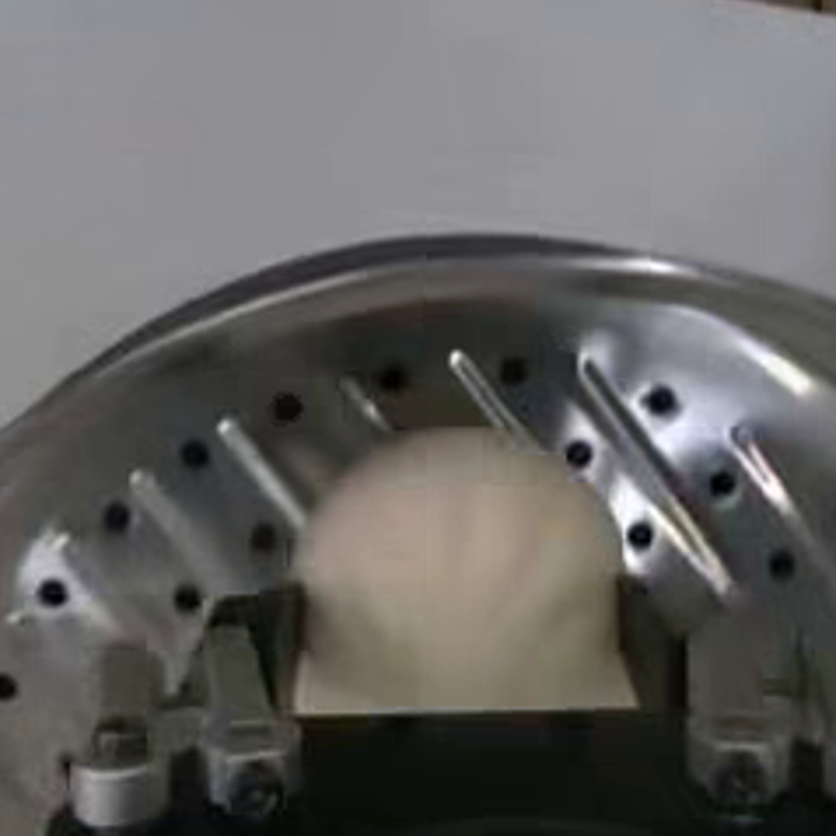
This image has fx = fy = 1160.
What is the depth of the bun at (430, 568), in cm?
23.3
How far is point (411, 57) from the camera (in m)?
0.401
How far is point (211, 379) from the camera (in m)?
0.253
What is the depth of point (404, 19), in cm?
39.9
